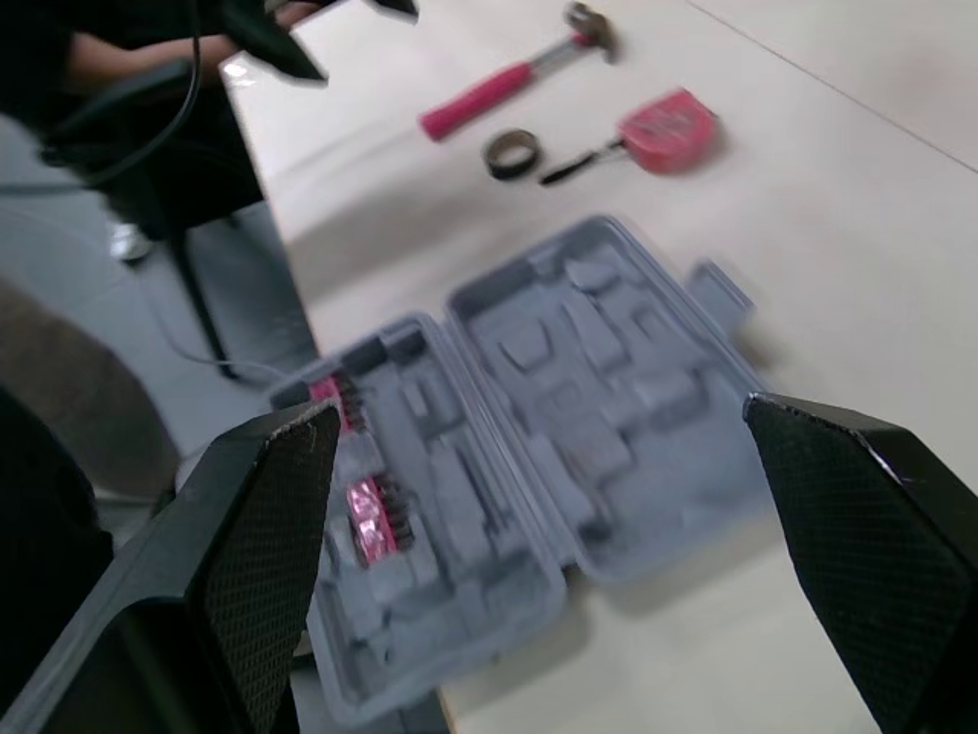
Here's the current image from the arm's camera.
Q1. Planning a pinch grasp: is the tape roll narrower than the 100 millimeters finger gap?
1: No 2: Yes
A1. 2

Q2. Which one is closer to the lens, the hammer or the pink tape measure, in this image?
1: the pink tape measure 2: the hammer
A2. 1

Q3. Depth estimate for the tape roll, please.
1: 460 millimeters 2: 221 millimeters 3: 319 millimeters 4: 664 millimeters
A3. 1

